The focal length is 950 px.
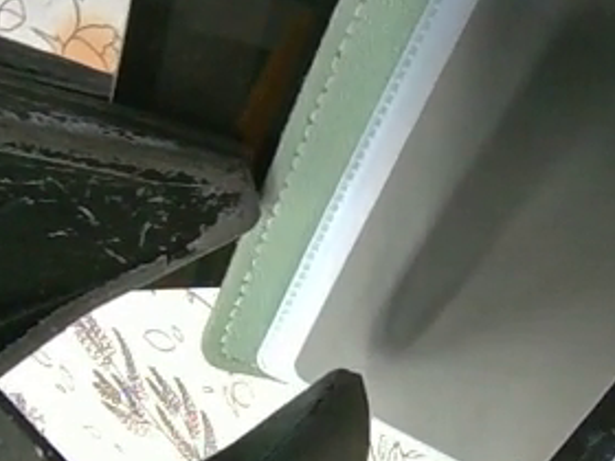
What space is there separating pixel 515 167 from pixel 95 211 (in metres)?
0.058

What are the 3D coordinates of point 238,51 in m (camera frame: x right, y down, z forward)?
(-0.008, -0.024, 0.135)

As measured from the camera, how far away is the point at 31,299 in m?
0.141

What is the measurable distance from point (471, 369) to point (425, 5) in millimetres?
61

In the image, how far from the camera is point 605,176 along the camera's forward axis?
132 mm

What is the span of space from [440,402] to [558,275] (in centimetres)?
3.6

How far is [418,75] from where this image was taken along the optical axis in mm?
138

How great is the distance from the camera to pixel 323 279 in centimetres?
16.5

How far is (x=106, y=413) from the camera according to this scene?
24.0 cm

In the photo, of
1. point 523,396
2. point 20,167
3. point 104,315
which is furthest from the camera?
point 104,315

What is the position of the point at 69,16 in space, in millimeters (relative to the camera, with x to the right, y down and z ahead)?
(-46, -42, 207)

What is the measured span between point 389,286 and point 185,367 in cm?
7.4

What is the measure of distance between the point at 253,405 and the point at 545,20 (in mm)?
114

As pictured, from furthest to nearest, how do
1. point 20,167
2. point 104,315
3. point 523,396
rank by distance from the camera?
point 104,315, point 523,396, point 20,167

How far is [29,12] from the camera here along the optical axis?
21.3 cm

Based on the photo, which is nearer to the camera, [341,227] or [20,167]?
[20,167]

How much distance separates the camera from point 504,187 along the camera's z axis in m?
0.140

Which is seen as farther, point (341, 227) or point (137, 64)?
point (341, 227)

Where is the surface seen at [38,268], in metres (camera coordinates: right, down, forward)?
(-0.035, 0.005, 0.138)

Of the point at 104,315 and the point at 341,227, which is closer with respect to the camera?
the point at 341,227

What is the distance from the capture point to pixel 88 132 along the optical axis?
0.128 meters

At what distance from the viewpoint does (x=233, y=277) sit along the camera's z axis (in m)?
0.171

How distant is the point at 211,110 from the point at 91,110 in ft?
0.056
